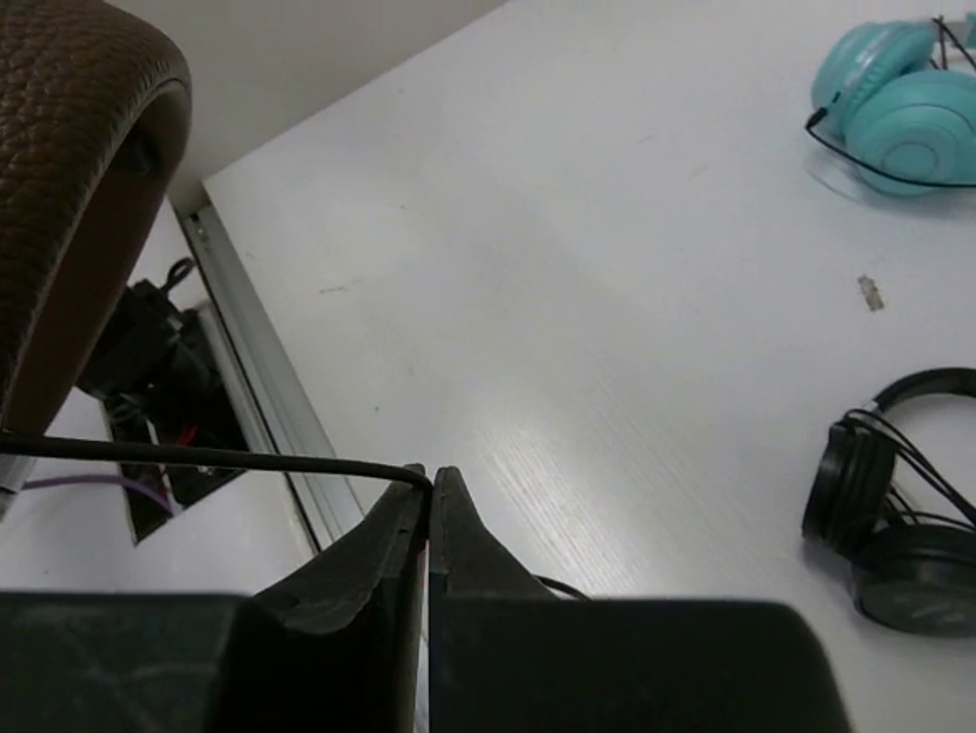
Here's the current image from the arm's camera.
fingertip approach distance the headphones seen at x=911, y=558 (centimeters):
6.1
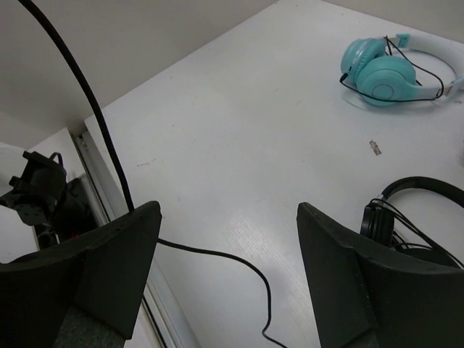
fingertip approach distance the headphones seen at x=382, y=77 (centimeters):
32.8
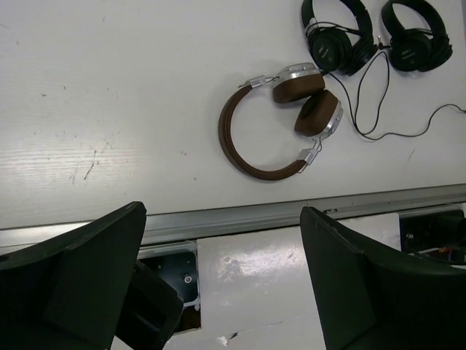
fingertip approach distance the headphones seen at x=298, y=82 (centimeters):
29.3
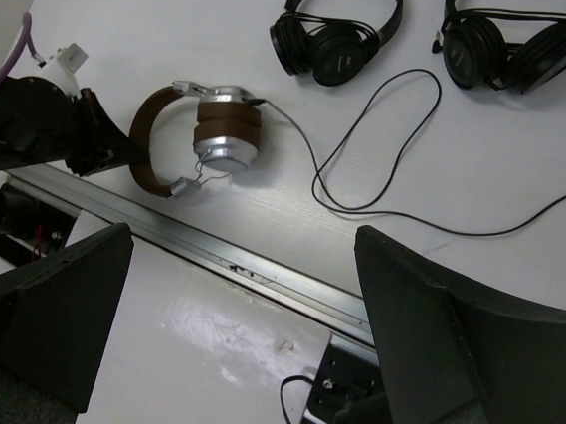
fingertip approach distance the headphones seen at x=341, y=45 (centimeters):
30.9
